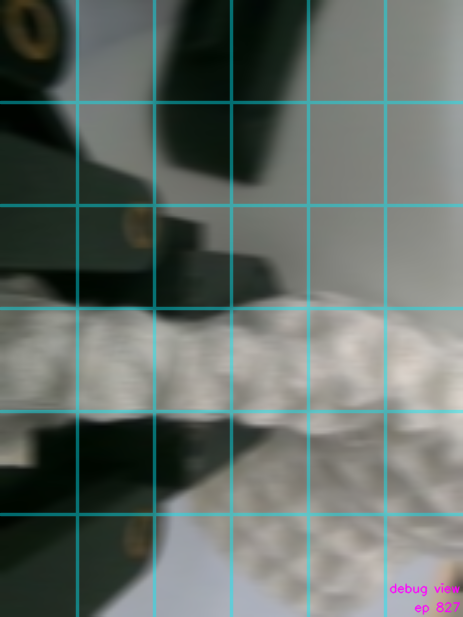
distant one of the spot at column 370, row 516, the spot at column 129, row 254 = the spot at column 370, row 516
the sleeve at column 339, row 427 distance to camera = 8.7 cm
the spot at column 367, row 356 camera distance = 8.4 cm
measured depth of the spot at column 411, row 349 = 8.6 cm
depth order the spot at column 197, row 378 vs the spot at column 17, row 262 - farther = the spot at column 197, row 378
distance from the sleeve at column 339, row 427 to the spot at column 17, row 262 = 5.4 cm
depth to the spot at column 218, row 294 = 8.9 cm
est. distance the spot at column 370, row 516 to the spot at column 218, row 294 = 5.9 cm
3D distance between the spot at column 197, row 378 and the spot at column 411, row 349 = 3.4 cm
